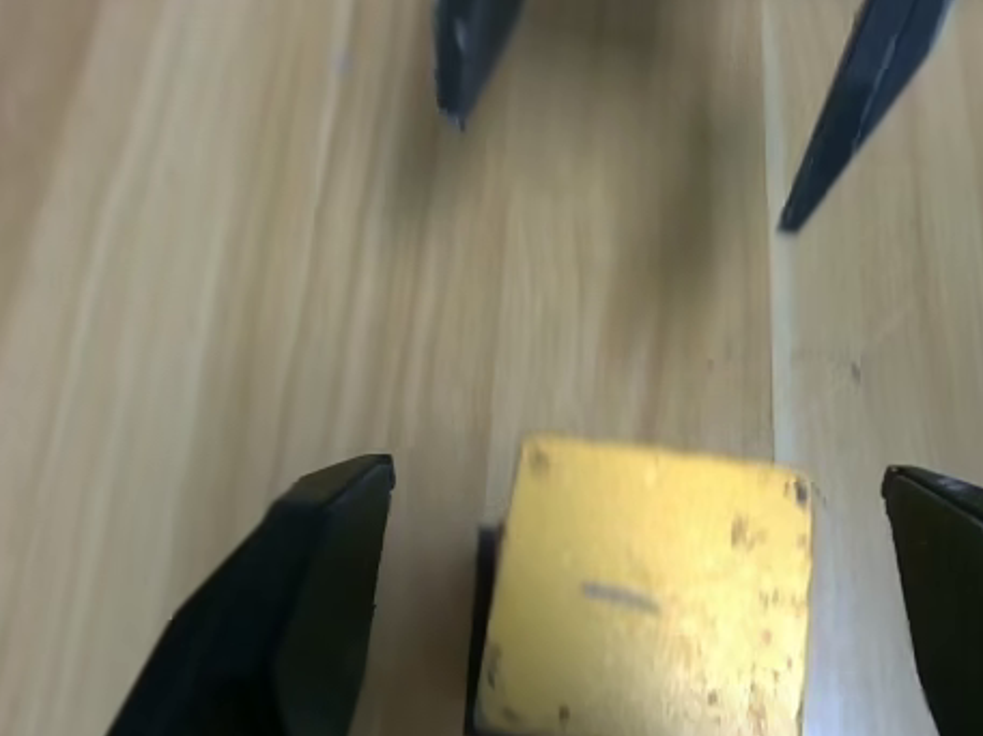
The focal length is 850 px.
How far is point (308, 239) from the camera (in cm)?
25.0
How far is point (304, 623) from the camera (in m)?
0.086
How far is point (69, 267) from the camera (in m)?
0.243
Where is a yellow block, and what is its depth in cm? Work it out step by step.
Location: (650, 618)
Endpoints: (497, 580), (808, 622)
Apparent span = √((808 − 497)² + (622 − 580)²) = 314 px
True span ≈ 3.8 cm
Depth = focal length × true span ÷ apparent span = 850 × 3.8 ÷ 314 = 10.3 cm
